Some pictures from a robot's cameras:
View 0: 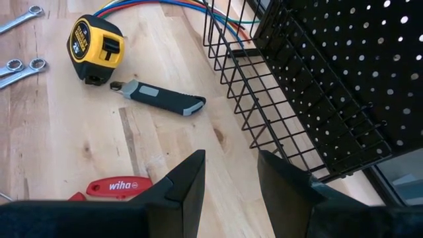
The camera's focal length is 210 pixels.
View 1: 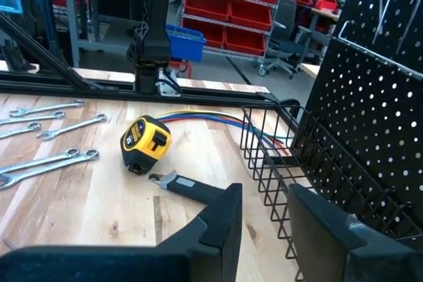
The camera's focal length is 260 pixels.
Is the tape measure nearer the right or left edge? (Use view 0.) left
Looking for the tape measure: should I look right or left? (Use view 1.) left
